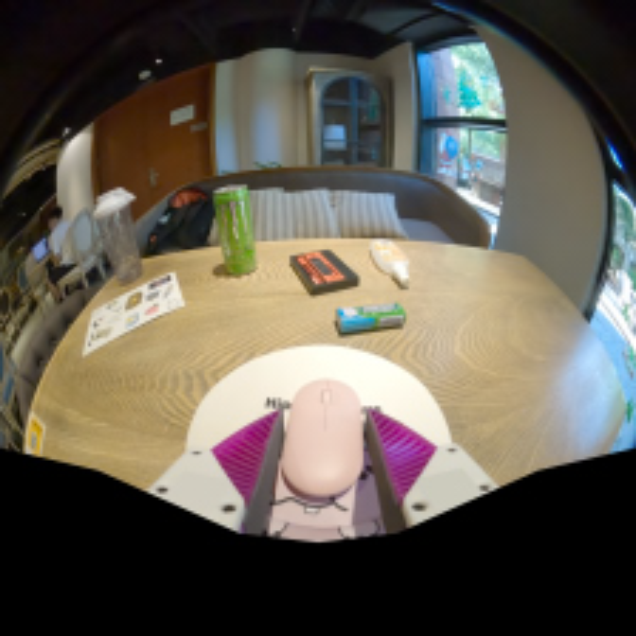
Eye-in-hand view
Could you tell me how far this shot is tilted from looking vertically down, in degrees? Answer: 51 degrees.
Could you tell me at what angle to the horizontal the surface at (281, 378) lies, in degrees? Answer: 1 degree.
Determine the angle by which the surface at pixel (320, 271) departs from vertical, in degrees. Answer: 89 degrees.
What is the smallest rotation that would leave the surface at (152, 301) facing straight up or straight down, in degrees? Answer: 0 degrees.
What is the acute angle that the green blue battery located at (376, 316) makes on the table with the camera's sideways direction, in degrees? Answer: 6 degrees.
